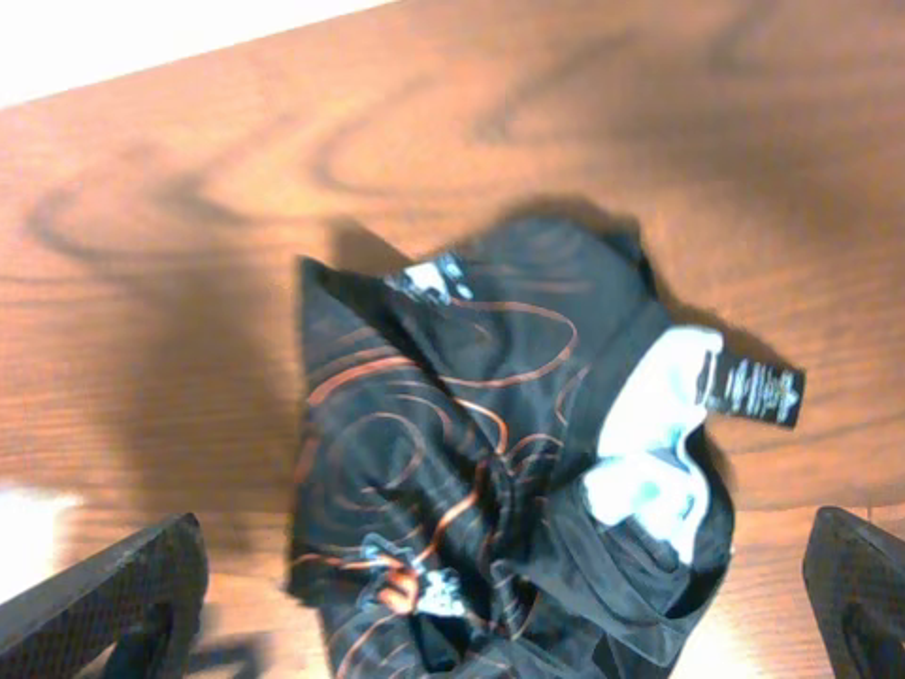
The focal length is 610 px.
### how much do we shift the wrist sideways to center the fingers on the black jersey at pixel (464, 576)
17 mm left

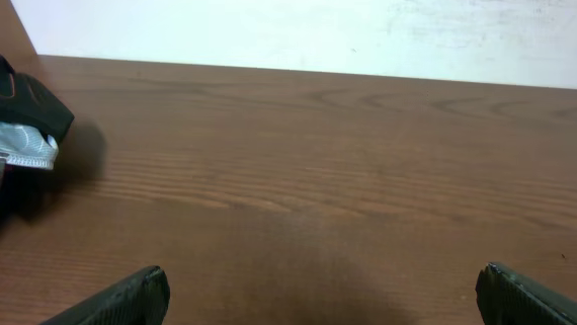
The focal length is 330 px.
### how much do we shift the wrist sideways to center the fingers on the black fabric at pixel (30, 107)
256 mm left

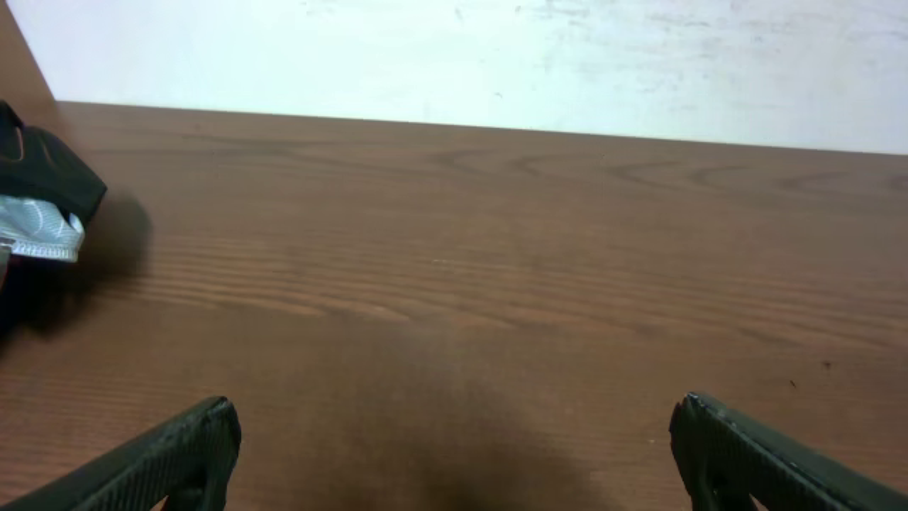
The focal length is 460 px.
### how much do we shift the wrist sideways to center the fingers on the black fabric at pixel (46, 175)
256 mm left

